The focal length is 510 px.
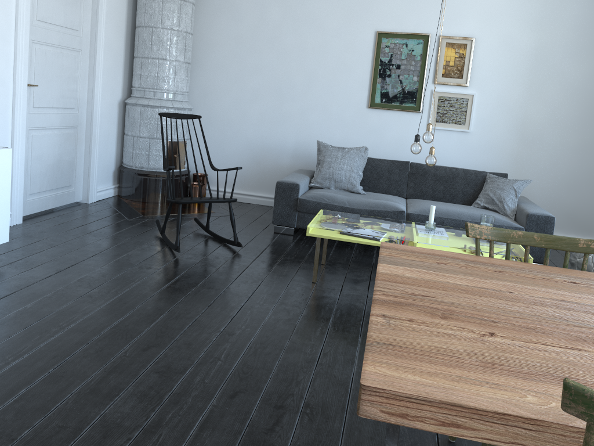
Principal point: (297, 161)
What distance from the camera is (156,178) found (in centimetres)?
538

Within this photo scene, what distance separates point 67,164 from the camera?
481cm

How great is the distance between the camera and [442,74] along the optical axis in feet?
17.5

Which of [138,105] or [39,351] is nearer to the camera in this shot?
[39,351]

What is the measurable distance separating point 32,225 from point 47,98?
111cm

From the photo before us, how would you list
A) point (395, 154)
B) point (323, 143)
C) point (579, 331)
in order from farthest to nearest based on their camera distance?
1. point (395, 154)
2. point (323, 143)
3. point (579, 331)

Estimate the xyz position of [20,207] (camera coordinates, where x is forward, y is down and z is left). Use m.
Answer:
(4.15, 0.36, 2.24)

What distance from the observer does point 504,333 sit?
1182mm

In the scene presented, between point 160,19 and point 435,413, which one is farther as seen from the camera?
point 160,19

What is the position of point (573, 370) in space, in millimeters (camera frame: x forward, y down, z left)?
(1026, 419, -555)

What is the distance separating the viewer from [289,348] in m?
2.50

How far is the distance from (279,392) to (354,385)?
0.34 meters

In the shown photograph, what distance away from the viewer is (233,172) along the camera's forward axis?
5.89 m

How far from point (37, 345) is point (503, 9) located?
4942 mm

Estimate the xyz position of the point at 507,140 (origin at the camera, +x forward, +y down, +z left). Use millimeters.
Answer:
(5277, -225, -2172)

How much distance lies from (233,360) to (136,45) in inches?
158

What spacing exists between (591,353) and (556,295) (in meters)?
0.38

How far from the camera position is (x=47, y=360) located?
2181mm

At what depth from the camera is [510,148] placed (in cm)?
528

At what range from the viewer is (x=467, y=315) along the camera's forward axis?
1267 mm

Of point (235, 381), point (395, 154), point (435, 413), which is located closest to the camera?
point (435, 413)

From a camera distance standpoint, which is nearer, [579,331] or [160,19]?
[579,331]

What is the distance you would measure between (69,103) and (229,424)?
147 inches
